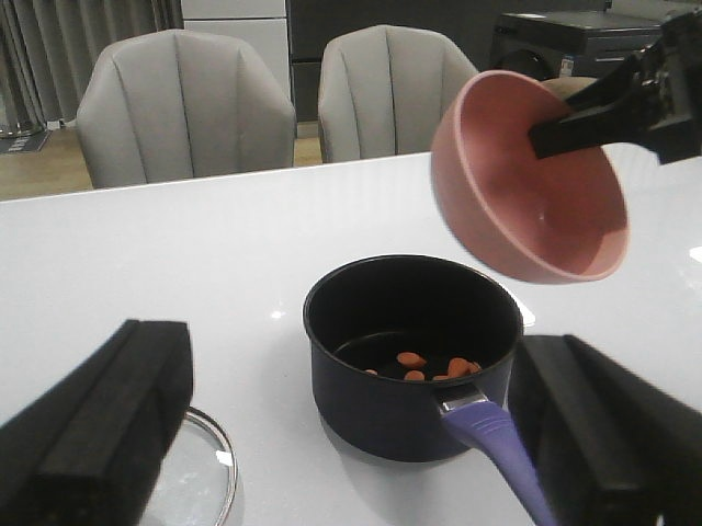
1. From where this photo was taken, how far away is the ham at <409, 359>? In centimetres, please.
47.1 cm
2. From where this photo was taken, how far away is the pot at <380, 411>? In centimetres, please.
36.4 cm
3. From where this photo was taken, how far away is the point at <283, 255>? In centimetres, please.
65.5 cm
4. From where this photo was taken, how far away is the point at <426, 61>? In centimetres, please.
132.7 cm
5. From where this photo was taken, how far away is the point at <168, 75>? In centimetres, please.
119.1 cm
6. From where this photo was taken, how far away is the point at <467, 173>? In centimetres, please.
25.7 cm
